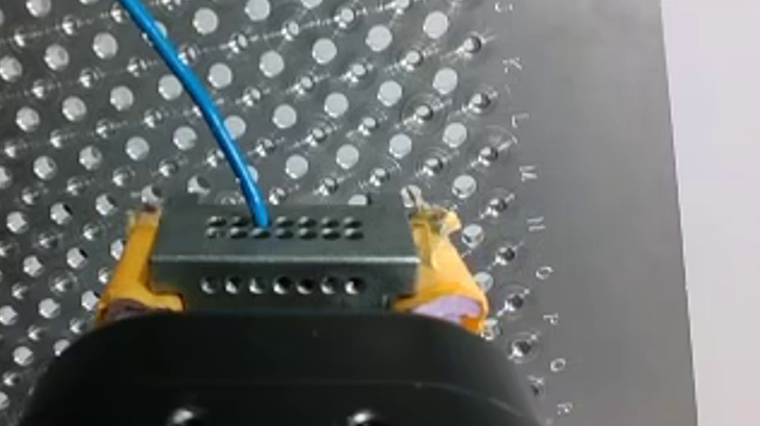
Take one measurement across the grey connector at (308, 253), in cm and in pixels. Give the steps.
Real size ≈ 4.3 cm
Opposite edges: (150, 253), (417, 253)
Size in the image = 417 - 150 = 267 px
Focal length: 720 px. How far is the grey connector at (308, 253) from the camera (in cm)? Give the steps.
Distance = focal length × real size / size in the image = 720 × 4.3 / 267 = 11.6 cm
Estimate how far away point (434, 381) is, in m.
0.08
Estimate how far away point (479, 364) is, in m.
0.08
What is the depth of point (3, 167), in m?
0.29
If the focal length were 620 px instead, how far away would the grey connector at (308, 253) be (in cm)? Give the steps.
Distance = focal length × real size / size in the image = 620 × 4.3 / 267 = 10.0 cm
